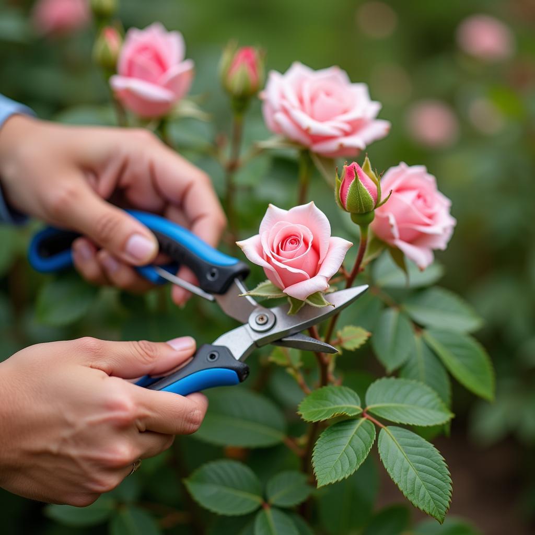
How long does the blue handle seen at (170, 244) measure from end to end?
approx. 5 inches
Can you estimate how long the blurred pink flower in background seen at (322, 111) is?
approx. 3 inches
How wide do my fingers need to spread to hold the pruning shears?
approx. 3 inches
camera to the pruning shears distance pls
approx. 20 inches
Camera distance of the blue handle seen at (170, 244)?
approx. 21 inches
